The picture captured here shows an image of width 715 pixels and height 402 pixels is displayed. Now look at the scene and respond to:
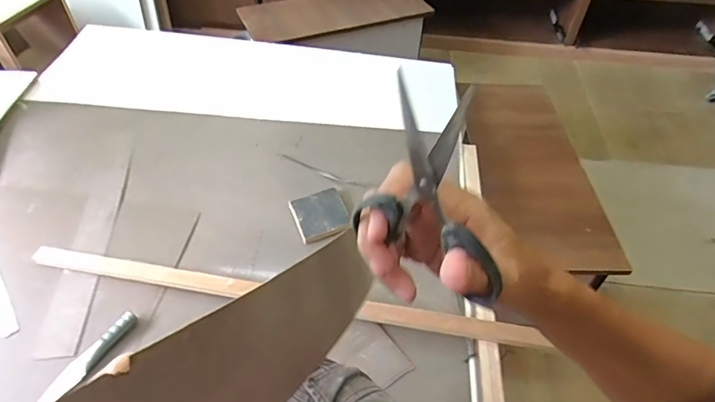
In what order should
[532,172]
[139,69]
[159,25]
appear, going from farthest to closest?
[159,25] > [139,69] > [532,172]

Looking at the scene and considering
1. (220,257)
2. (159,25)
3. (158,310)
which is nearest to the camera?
(158,310)

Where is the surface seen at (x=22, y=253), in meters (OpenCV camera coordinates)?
(-0.726, 0.114, 1.002)

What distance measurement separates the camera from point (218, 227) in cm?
106.7

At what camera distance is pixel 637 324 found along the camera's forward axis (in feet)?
1.127

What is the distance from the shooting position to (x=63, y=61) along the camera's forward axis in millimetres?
1397

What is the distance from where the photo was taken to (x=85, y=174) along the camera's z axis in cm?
116.0

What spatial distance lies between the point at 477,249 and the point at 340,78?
54.11 inches

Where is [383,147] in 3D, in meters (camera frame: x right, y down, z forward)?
(0.069, -0.143, 1.235)

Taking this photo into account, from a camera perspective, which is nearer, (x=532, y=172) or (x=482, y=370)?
(x=482, y=370)

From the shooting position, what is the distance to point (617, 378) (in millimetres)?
362

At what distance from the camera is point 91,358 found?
84.7 cm

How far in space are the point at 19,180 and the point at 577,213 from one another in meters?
1.393

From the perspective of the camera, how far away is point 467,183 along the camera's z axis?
117.7 centimetres

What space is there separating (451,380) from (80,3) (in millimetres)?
2213

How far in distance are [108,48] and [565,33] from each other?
194.1 centimetres

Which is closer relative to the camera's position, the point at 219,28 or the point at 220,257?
the point at 220,257

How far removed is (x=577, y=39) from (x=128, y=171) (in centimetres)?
207.8

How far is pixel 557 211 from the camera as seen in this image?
1.164 m

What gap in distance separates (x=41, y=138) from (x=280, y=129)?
0.628 metres

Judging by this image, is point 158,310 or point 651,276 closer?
point 158,310

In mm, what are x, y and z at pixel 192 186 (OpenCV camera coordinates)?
(-404, -35, 1129)

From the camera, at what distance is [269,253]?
1040mm
